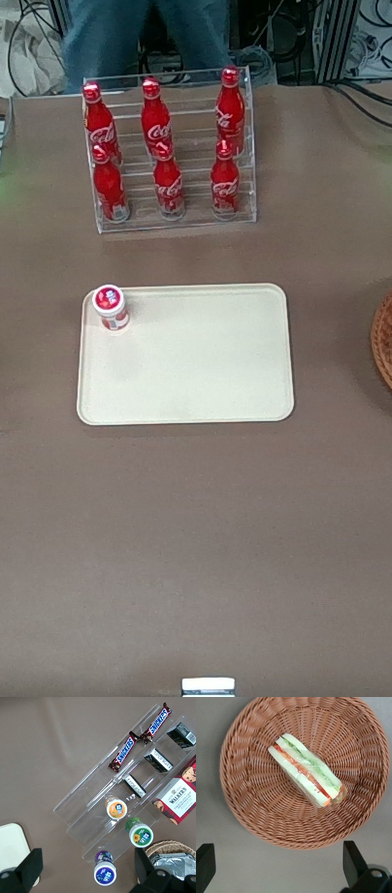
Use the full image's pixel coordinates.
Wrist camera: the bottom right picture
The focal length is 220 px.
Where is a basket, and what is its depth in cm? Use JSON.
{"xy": [257, 802], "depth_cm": 40.9}
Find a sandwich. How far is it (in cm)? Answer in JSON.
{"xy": [308, 770], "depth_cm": 32.8}
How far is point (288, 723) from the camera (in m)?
0.388
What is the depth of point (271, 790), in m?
0.407
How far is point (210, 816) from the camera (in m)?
0.412
